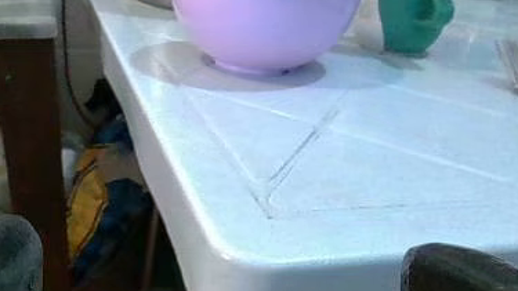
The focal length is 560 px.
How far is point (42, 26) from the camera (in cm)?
54.1
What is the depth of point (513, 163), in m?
0.30
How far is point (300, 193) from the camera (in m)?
0.26
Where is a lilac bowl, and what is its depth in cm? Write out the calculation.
Position in the image: (263, 19)
Edge pixels: (175, 13), (347, 26)
Span in pixels = √((347 − 175)² + (26 − 13)²) = 172 px
Real span ≈ 12.4 cm
Depth = focal length × real span / span in pixels = 560 × 12.4 / 172 = 40.4 cm
